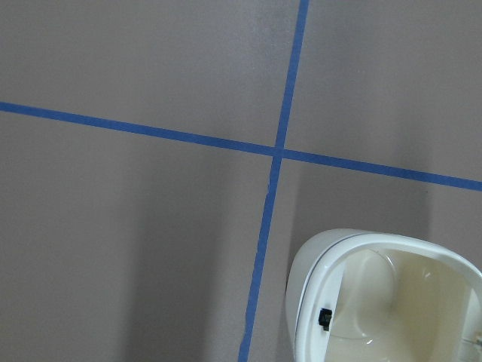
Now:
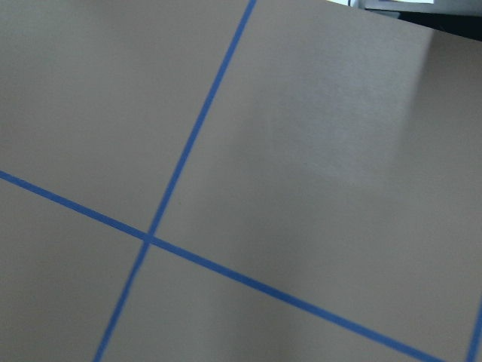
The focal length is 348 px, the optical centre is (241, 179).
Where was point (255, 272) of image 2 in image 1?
[55, 103]
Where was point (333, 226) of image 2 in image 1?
[130, 38]
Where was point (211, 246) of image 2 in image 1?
[3, 88]
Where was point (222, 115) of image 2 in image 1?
out of view
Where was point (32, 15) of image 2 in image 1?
out of view
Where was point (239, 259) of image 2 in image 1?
[36, 94]
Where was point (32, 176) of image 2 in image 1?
out of view
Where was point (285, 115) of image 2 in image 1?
out of view
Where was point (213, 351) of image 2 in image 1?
[24, 192]
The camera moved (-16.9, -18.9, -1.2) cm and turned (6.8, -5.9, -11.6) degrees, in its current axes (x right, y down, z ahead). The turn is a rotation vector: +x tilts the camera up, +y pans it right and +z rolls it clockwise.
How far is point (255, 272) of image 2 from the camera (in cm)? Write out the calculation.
Same point in image 1: (55, 103)
Lens distortion: small
With the camera's turn undone = (55, 103) rotated by (-6.8, 5.9, 11.6) degrees = (116, 118)
Shift in y = 118 − 272 = -154 px
Pixels from centre = 118 − 179 = -61 px
Depth = (focal length × move down − pixels from centre × move ahead) ÷ shift = (348 × (-18.9) − (-61) × (-1.2)) ÷ (-154) = (-6577.2 − 73.2) ÷ (-154) = -6650.4 ÷ (-154) = 43.2 cm
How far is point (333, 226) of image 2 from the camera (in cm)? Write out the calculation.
Same point in image 1: (130, 38)
Lens distortion: small
With the camera's turn undone = (130, 38) rotated by (-6.8, 5.9, 11.6) degrees = (196, 72)
Shift in y = 72 − 226 = -154 px
Pixels from centre = 72 − 179 = -107 px
Depth = (focal length × move down − pixels from centre × move ahead) ÷ shift = (348 × (-18.9) − (-107) × (-1.2)) ÷ (-154) = (-6577.2 − 128.4) ÷ (-154) = -6705.6 ÷ (-154) = 43.5 cm
